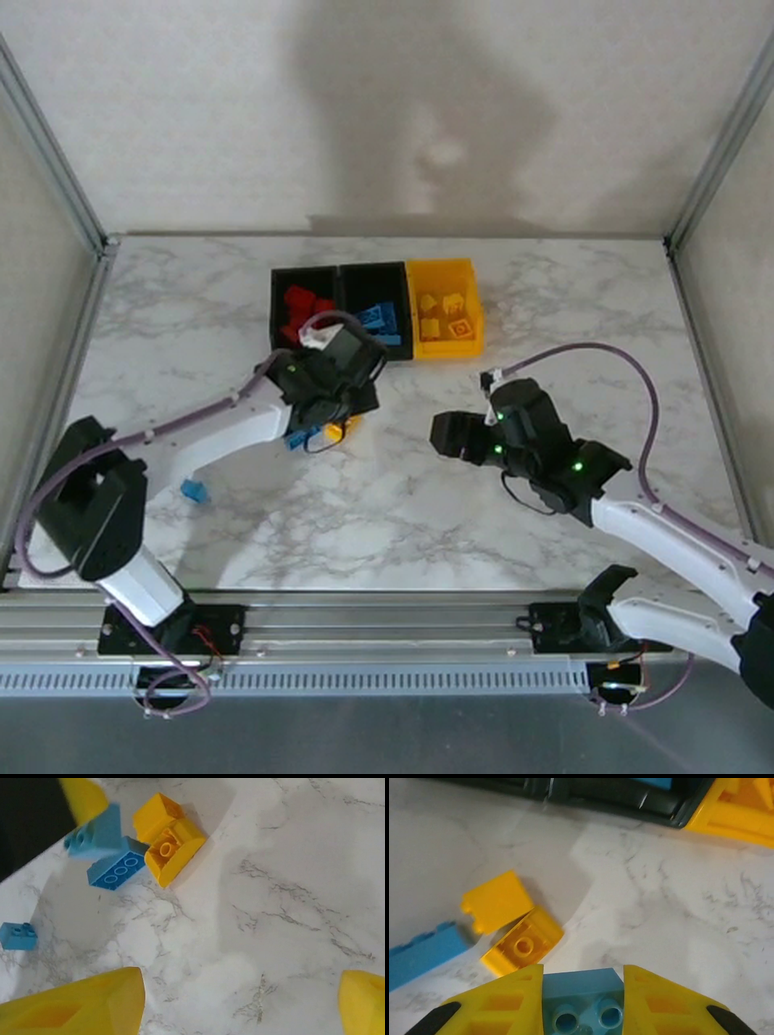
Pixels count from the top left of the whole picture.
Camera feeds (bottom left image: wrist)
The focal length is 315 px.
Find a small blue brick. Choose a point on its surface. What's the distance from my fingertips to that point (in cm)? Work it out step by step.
Where the fingertips would meet: pixel (241, 985), depth: about 9.3 cm
Small blue brick: pixel (17, 935), depth: about 38.1 cm
Forward = object depth - fingertip depth = 38.1 - 9.3 = 28.8 cm
Right of the fingertips: about -27.2 cm
Down from the fingertips: about 5.1 cm
Total distance = sqrt(forward^2 + right^2 + down^2) = sqrt(28.8^2 + (-27.2)^2 + 5.1^2) = 39.9 cm
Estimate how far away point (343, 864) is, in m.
0.224
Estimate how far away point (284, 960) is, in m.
0.228
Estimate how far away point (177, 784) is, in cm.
33.6
